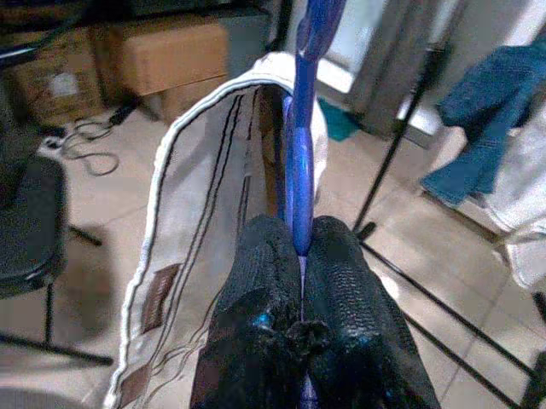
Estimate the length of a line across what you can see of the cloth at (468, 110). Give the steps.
Physical size ≈ 13.8 cm
Endpoints: (443, 99), (508, 129)
Apparent size = √((508 − 443)² + (129 − 99)²) = 72 px
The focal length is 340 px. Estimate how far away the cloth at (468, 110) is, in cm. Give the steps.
Depth = focal length × physical size / apparent size = 340 × 13.8 / 72 = 65.2 cm
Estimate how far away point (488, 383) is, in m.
0.908
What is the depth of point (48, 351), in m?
0.797
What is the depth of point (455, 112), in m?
0.691
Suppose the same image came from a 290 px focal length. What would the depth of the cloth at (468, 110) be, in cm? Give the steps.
Depth = focal length × physical size / apparent size = 290 × 13.8 / 72 = 55.6 cm
